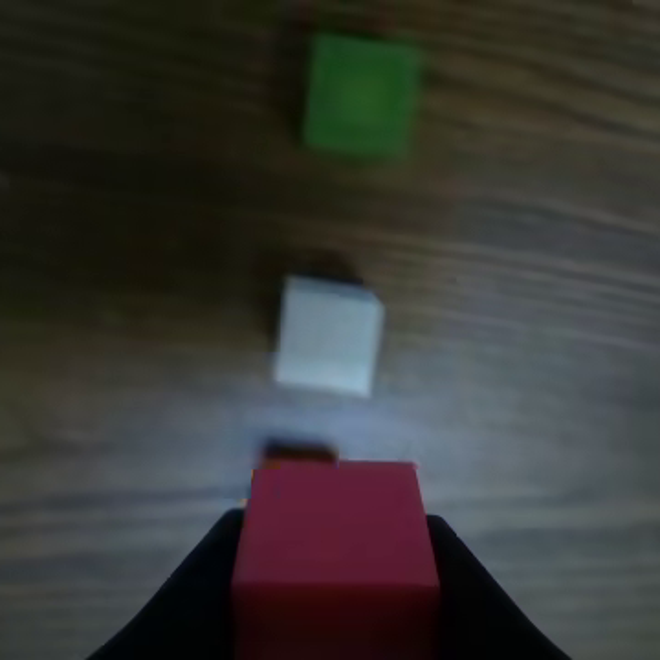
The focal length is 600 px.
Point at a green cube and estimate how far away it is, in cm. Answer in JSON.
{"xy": [365, 72], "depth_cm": 14.4}
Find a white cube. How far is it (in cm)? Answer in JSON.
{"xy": [332, 312], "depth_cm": 15.9}
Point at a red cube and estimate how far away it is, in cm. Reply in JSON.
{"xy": [336, 589], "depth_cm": 7.1}
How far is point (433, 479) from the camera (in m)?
0.198
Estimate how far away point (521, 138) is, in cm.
17.6
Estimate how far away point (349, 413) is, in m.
0.191
